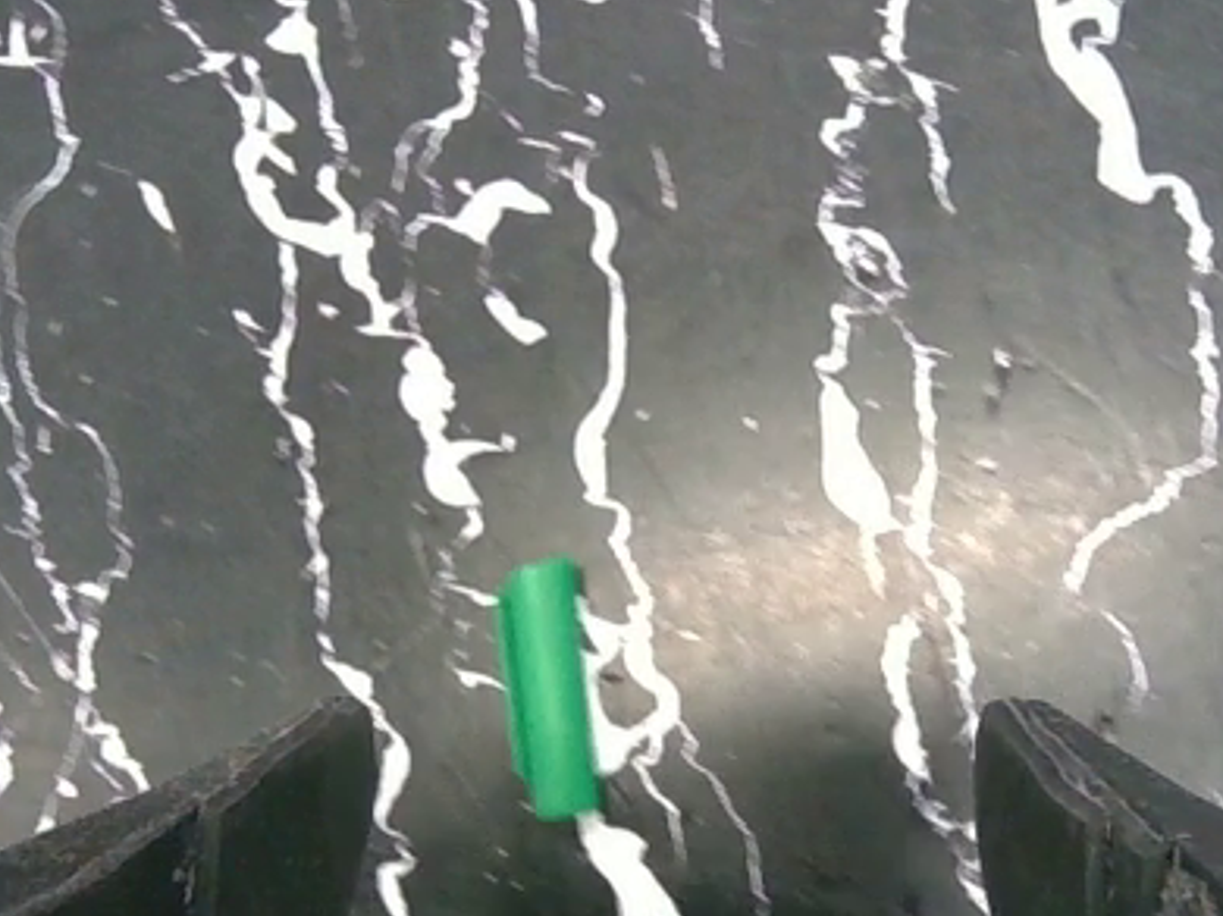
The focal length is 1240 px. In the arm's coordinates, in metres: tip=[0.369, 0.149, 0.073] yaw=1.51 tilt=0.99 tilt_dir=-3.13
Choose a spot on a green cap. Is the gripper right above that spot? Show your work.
Green cap: pixel (553, 741)
Where the gripper would land: (716, 720)
Offset right in the picture ≈ -0.026 m
Offset up in the picture ≈ -0.004 m
Picture right, in the arm's axes = (cos(yaw), sin(yaw)) = (cos(1.51), sin(1.51)) = (0.061, 0.998)
Picture up, in the arm's axes = (-sin(yaw), cos(yaw)) = (-0.998, 0.061)
Move = offset right * picture right + offset up * picture up = -0.026 * (0.061, 0.998) + (-0.004) * (-0.998, 0.061) = (0.002, -0.026) m
Target = tip + move = (0.369, 0.149) + (0.002, -0.026) = (0.371, 0.123) m
Distance to move = sqrt(0.002^2 + (-0.026)^2) = 0.026 m
Lined up (within 0.02 m)? 0.026 >= 0.02, so no
